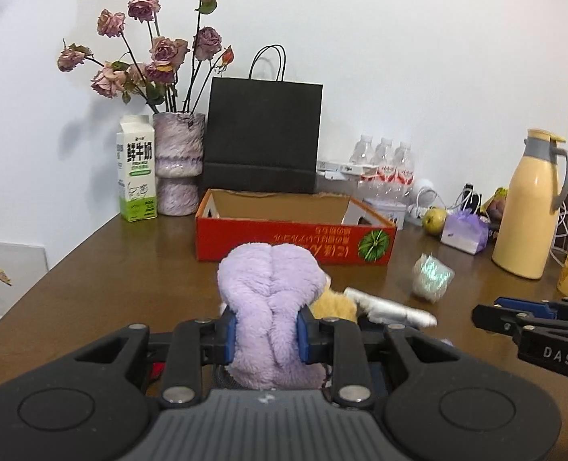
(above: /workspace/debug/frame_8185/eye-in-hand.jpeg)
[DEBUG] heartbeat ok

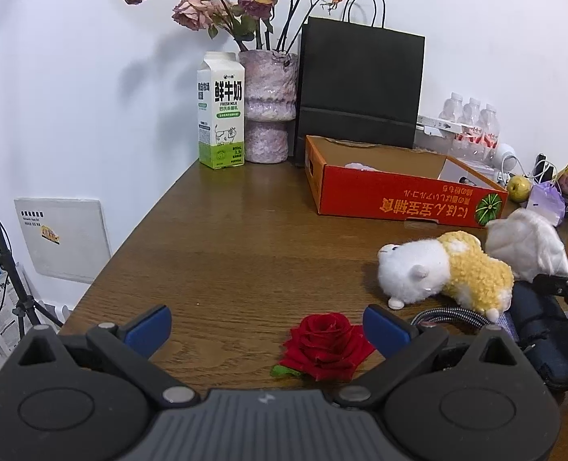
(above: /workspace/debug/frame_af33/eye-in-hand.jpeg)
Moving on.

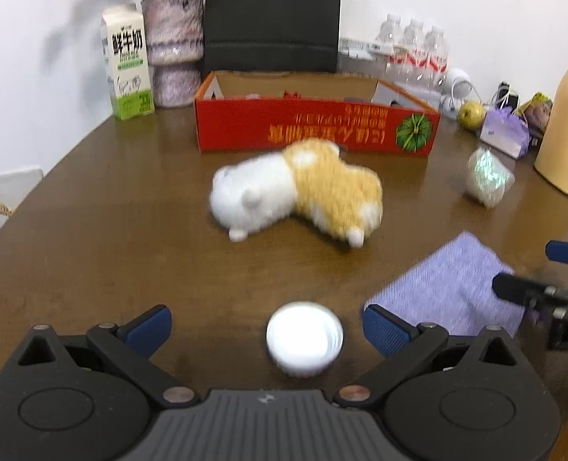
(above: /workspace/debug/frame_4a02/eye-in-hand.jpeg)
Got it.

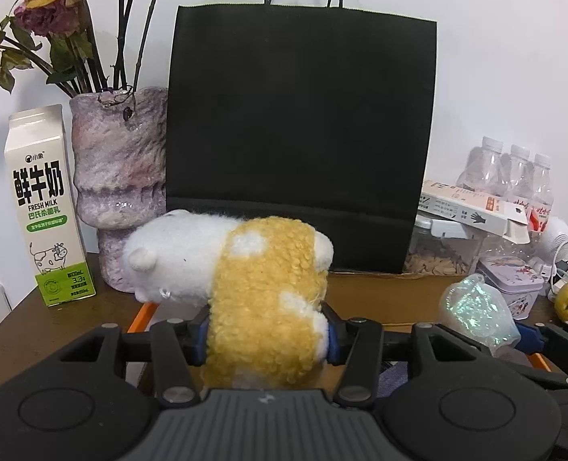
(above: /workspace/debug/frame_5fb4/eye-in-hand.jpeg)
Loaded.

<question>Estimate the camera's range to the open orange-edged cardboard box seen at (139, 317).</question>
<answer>20 cm</answer>
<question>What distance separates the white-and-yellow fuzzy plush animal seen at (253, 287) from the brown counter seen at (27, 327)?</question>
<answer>32 cm</answer>
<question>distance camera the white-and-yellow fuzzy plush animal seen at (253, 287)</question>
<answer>12 cm</answer>
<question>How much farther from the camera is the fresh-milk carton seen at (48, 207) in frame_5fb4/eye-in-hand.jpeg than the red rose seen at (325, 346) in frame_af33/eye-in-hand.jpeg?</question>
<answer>8 cm</answer>
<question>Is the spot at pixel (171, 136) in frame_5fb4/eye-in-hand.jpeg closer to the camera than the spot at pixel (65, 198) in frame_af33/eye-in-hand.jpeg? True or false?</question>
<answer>True</answer>
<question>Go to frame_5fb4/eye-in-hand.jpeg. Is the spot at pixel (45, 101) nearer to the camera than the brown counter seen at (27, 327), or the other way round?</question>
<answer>The brown counter seen at (27, 327)</answer>
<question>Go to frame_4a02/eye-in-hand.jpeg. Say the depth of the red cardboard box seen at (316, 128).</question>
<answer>35 cm</answer>
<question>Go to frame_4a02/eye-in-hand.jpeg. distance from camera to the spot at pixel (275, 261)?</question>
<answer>22 cm</answer>
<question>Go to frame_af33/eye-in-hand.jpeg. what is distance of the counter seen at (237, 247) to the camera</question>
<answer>32 cm</answer>
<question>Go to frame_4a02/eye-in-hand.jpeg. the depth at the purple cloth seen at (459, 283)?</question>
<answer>20 cm</answer>
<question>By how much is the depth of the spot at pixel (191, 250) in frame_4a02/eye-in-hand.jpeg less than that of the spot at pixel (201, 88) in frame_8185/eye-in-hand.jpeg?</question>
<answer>46 cm</answer>
